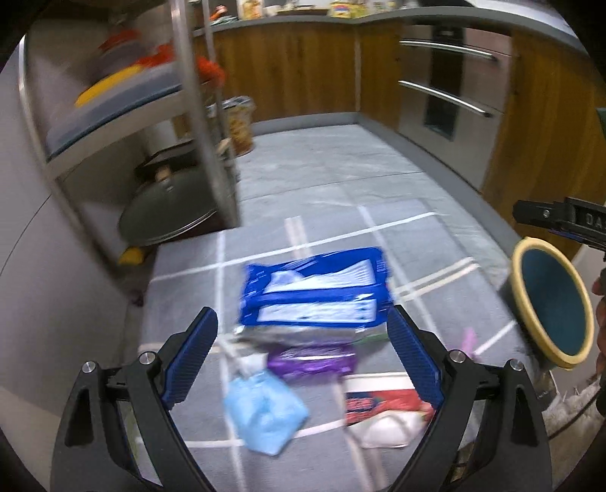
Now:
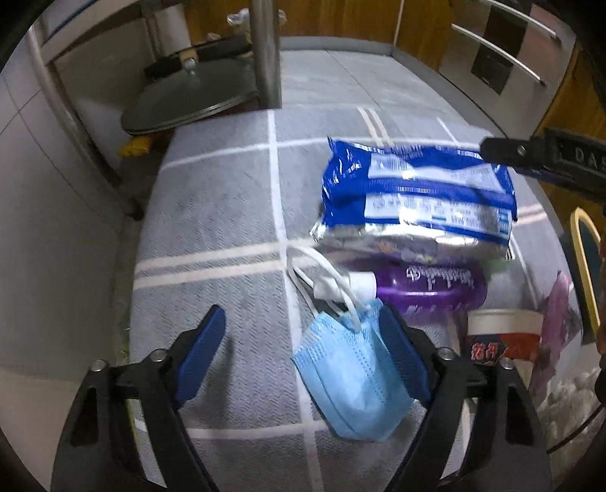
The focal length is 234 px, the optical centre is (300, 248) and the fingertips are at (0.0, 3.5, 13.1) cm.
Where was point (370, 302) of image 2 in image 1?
[262, 371]
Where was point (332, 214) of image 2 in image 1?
[245, 318]
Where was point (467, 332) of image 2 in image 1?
[346, 390]
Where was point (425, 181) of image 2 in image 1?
[301, 290]
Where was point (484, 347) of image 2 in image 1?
[359, 400]
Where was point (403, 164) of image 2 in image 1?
[293, 277]
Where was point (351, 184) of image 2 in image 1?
[254, 299]
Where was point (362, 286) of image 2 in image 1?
[255, 362]
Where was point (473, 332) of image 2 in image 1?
[351, 390]
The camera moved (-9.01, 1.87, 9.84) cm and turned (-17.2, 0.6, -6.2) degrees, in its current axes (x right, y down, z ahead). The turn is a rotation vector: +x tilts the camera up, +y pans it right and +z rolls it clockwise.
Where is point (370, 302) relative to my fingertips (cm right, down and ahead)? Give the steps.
Match in image 1: (262, 371)
Lens distortion: too large to triangulate
Depth by eye: about 13.0 cm
Right of the camera: about 4.1 cm
Down from the camera: about 3.2 cm
Offset = (right, down, depth) - fingertips = (4.1, 3.2, 13.0) - (0.0, 3.5, 13.1) = (4.1, -0.3, -0.1) cm
Is that point where the fingertips would close? maybe
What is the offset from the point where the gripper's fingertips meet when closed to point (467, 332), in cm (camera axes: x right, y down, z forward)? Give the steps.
Match in image 1: (346, 390)
Lens distortion: too large to triangulate
Depth by eye: about 13.0 cm
Right of the camera: about 12.2 cm
Down from the camera: about 6.2 cm
Offset = (right, down, depth) - fingertips = (12.2, 6.2, 13.0) - (0.0, 3.5, 13.1) = (12.2, 2.7, -0.1) cm
Is that point where the fingertips would close? no
